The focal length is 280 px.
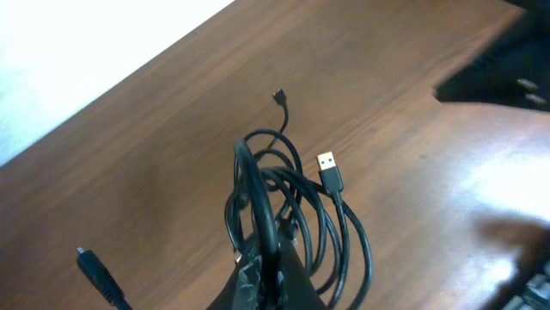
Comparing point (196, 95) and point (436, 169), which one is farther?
point (196, 95)

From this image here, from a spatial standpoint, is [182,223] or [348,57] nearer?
[182,223]

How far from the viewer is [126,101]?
0.583 m

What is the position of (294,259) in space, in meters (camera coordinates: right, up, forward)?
(0.005, -0.029, 0.077)

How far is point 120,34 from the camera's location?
52.2cm

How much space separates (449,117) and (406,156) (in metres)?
0.111

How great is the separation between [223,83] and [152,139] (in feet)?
0.591

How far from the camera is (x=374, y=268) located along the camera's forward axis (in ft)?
1.460

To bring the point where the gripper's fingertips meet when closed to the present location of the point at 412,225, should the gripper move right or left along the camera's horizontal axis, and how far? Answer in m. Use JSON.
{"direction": "right", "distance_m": 0.227}

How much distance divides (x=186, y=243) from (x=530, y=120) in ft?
2.119

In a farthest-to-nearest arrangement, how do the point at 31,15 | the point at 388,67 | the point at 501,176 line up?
1. the point at 388,67
2. the point at 501,176
3. the point at 31,15

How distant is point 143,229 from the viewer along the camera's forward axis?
1.639 feet

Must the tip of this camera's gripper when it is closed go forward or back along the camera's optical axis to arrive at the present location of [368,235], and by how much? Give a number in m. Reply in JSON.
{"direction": "forward", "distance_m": 0.365}

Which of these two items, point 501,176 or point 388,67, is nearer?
point 501,176

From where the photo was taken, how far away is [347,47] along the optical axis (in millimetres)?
570

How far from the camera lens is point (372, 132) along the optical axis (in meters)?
0.512

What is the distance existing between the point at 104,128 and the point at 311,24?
1.592ft

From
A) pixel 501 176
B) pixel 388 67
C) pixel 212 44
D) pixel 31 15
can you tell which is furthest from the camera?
pixel 212 44

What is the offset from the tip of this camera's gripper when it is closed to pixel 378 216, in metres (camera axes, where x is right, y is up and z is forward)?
(0.173, -0.069, 0.372)

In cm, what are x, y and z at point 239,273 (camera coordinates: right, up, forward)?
(-0.9, -2.9, 6.8)

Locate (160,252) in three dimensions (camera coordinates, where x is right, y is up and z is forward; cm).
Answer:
(-20.2, -16.9, 48.5)

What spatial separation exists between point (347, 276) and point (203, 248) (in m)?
0.245

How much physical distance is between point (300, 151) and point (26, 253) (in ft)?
1.763

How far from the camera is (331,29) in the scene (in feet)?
1.927

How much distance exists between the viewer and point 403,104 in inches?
20.56

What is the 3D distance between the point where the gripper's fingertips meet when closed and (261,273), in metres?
0.024

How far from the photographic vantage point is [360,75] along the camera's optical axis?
54.9 centimetres
